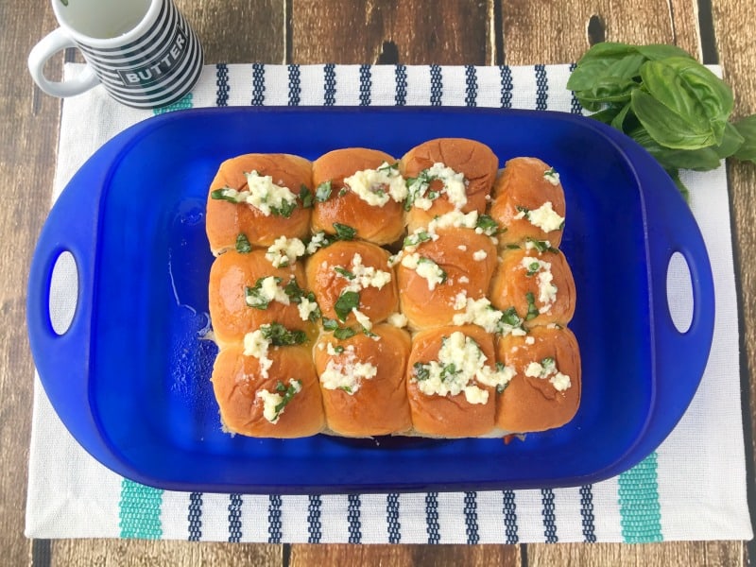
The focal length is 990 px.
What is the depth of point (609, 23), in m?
0.703
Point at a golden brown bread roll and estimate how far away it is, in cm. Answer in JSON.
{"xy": [365, 382], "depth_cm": 58.8}
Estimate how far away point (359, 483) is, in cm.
61.0
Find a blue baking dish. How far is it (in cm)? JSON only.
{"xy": [164, 306], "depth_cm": 66.7}
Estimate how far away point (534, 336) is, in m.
0.600
